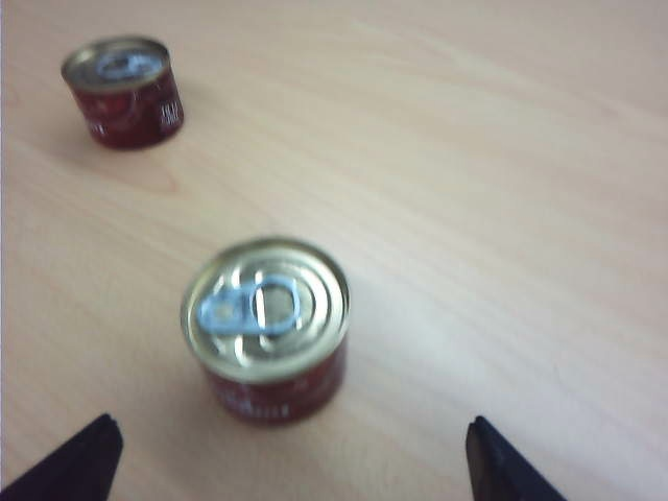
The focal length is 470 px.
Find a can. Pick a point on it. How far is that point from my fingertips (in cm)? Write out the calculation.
Where the fingertips would meet: at (295, 433), depth ≈ 9.6 cm
Can: at (119, 77), depth ≈ 24.3 cm
Ahead = object depth − fingertip depth = 24.3 − 9.6 = 14.7 cm
Right of the fingertips ≈ -10.3 cm
Down from the fingertips ≈ -12.4 cm
Straight-line distance = √(ahead² + right² + down²) = √(14.7² + (-10.3)² + (-12.4)²) = 21.8 cm
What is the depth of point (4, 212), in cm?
23.1
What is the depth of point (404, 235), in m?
0.227
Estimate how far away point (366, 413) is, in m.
0.169
